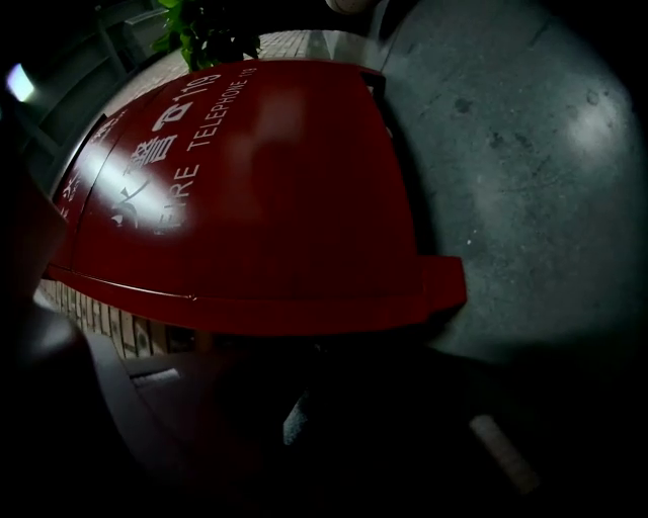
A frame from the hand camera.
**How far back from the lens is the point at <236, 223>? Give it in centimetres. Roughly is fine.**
about 5 centimetres

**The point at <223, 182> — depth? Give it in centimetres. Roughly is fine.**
about 6 centimetres

